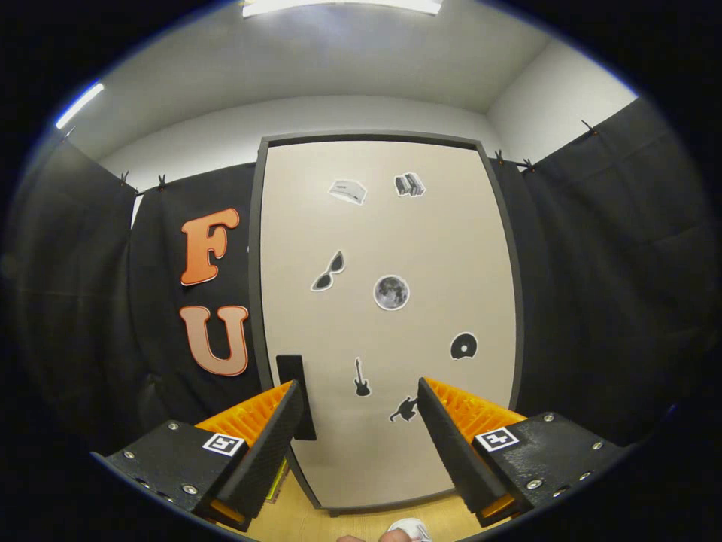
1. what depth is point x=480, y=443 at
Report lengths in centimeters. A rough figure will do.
About 6 centimeters
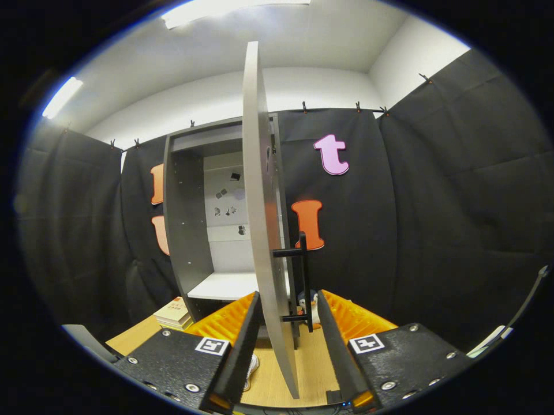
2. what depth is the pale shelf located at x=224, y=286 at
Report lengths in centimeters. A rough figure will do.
About 58 centimeters
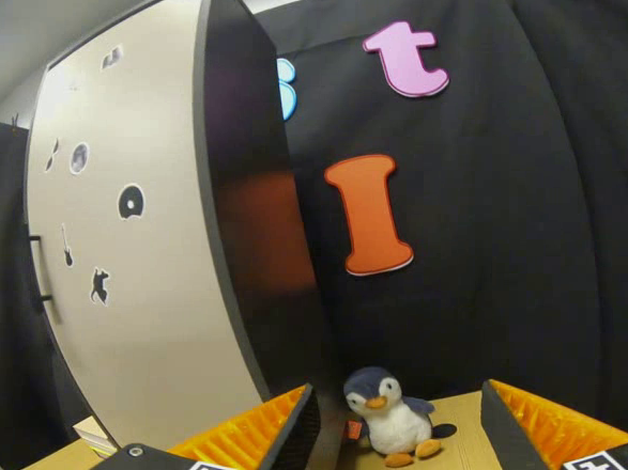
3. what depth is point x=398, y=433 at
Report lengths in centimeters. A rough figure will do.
About 48 centimeters
